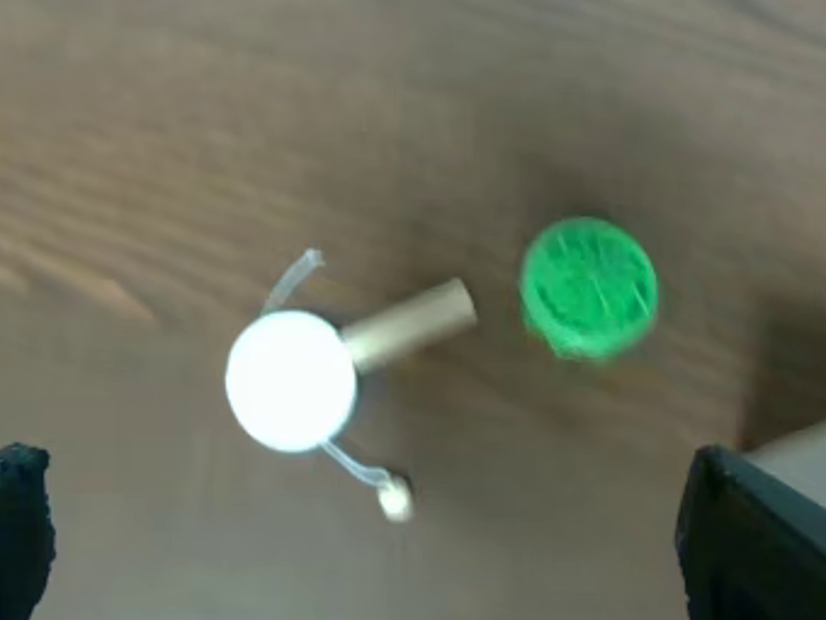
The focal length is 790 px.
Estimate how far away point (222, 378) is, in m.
0.319
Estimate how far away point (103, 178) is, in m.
0.362
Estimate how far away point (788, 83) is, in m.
0.373
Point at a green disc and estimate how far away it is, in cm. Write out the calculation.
Pixel: (586, 273)
Opposite edges: (536, 238), (638, 339)
Apparent size = √((638 − 536)² + (339 − 238)²) = 144 px
Real size ≈ 5.4 cm
Distance = focal length × real size / apparent size = 790 × 5.4 / 144 = 29.6 cm
